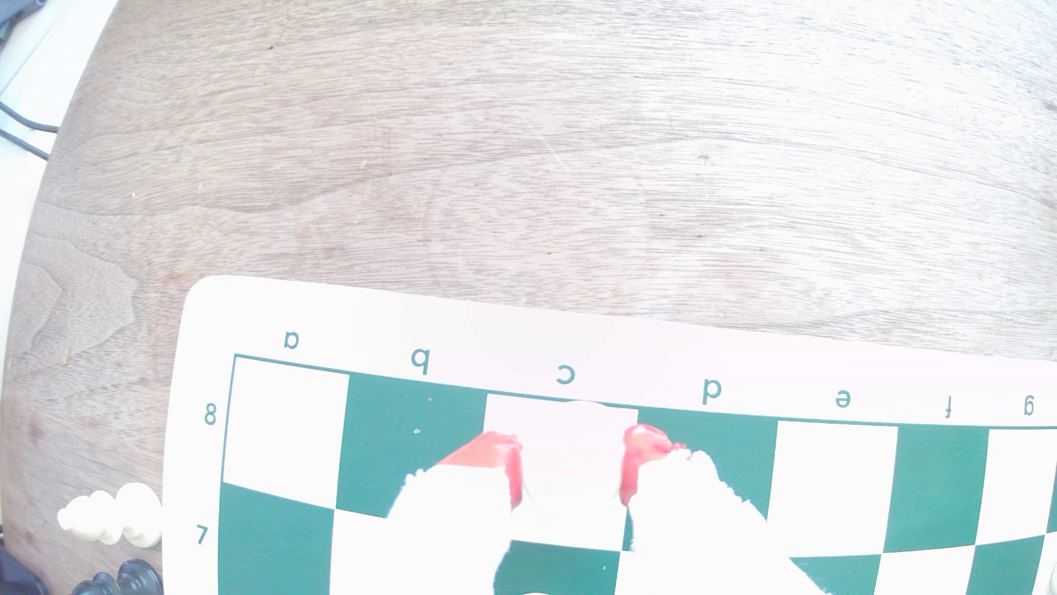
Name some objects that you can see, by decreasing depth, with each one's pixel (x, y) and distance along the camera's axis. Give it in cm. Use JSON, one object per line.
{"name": "green white chessboard", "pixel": [299, 414], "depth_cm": 17.1}
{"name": "white chess piece", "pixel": [135, 513], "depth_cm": 15.5}

